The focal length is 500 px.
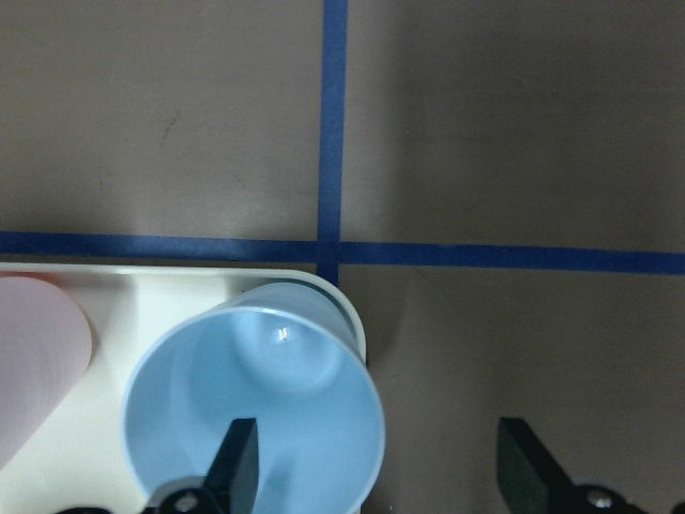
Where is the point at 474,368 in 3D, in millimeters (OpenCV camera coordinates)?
(59, 50, 228)

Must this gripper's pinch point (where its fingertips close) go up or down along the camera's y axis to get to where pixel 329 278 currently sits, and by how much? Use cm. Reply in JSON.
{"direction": "up", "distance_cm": 4.9}

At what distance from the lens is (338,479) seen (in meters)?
0.16

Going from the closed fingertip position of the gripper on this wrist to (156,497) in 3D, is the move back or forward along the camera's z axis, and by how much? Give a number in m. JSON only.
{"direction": "back", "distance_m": 0.053}

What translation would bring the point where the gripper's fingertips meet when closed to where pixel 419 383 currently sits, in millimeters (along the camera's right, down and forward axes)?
(22, 0, 69)

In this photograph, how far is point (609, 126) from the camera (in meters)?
0.21

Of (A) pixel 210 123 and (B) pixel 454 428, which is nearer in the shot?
(A) pixel 210 123

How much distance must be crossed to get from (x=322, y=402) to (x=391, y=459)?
0.170 feet

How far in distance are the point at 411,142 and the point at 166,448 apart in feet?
0.49

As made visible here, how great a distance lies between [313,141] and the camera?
211 millimetres

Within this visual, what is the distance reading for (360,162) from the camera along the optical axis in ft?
0.70

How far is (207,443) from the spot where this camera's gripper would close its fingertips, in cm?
6.6

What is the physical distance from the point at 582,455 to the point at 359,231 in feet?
0.49

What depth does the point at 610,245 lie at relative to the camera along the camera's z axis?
0.22 m

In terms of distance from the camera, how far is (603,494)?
105 millimetres

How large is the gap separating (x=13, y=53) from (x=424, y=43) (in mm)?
171

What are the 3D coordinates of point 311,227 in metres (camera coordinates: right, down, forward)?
(-0.015, -0.014, 0.217)

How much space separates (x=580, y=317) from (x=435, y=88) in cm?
12.1

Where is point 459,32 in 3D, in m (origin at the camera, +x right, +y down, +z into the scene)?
(0.047, -0.093, 0.204)

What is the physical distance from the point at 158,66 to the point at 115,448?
0.17m

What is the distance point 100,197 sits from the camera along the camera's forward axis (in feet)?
0.70

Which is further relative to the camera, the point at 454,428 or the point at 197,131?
the point at 454,428

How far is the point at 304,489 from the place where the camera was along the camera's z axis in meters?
0.17

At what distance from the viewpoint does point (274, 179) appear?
0.21m
